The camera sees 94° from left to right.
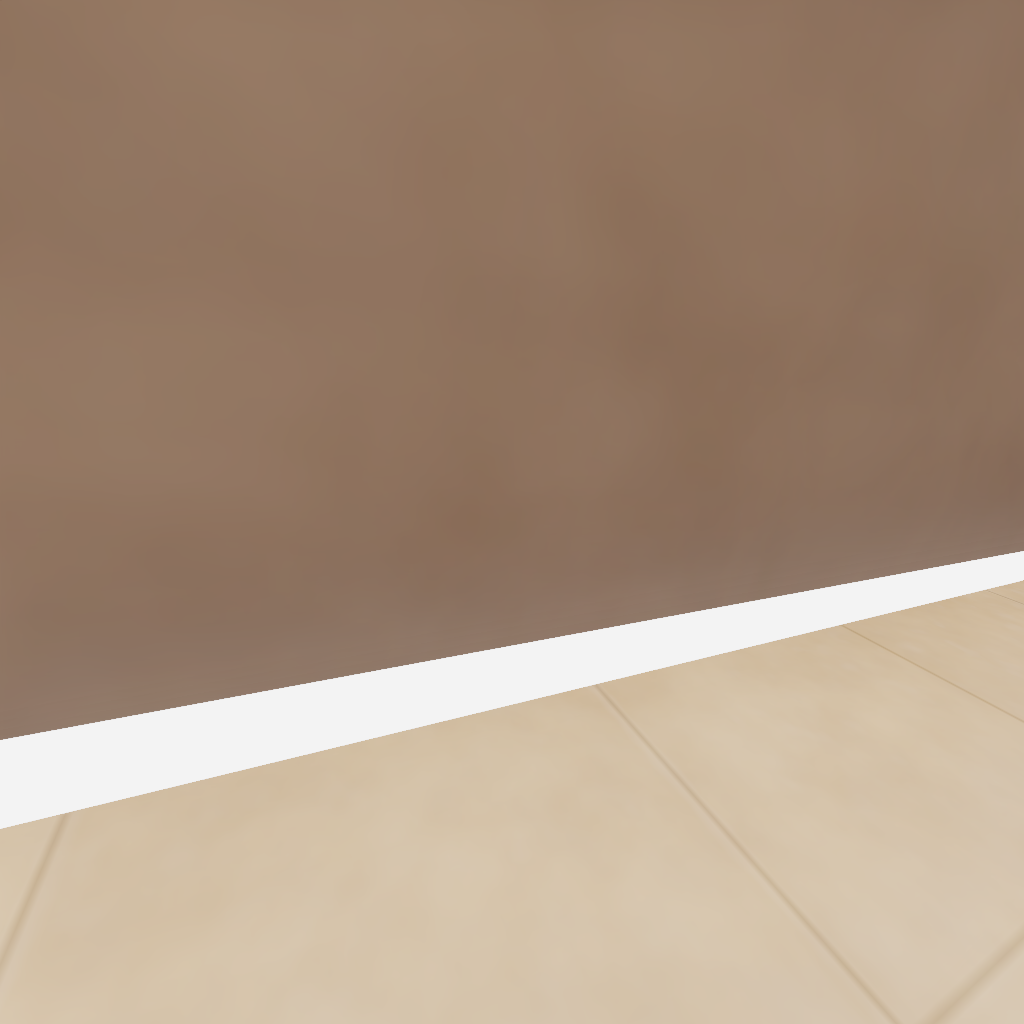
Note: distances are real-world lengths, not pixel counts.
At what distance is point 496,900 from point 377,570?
314 mm

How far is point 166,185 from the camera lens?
35.4 centimetres

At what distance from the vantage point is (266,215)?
0.384 m

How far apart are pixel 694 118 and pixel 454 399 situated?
0.393 metres

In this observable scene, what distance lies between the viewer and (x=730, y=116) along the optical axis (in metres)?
0.523

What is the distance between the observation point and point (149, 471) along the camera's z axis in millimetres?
408

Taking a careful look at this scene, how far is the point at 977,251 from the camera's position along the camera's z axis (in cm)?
78.4

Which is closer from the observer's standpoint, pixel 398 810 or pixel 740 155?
pixel 398 810

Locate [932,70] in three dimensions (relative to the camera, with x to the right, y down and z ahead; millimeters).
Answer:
(545, -573, 620)

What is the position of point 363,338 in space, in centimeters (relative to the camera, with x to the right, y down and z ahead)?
(-13.8, -16.1, 44.4)

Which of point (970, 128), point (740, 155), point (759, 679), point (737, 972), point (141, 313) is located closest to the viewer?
point (737, 972)

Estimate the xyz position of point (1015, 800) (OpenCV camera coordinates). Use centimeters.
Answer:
(50.9, 29.2, 48.3)

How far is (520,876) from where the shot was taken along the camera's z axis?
36.5cm

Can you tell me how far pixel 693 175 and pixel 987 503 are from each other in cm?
113.3

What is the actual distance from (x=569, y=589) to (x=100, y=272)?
56.4 cm

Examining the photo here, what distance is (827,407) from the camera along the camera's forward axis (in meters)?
0.756

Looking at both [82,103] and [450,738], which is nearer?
[82,103]

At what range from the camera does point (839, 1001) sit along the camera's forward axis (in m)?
0.311

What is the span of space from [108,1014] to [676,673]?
0.575 metres

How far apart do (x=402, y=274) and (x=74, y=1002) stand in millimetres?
548

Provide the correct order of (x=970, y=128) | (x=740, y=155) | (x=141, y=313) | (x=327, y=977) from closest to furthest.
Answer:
(x=327, y=977) → (x=141, y=313) → (x=740, y=155) → (x=970, y=128)

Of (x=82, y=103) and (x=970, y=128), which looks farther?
(x=970, y=128)

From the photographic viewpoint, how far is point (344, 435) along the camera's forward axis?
465 mm
